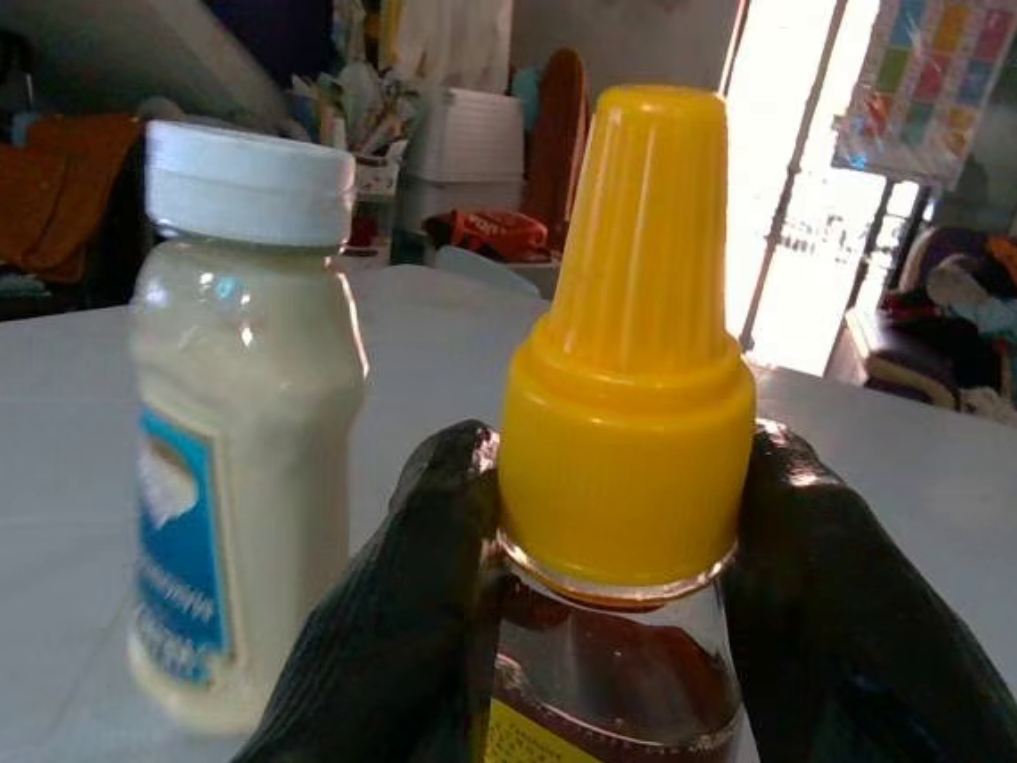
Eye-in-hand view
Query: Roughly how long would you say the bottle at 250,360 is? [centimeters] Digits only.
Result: 13.4
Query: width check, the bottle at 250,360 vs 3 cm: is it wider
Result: Yes.
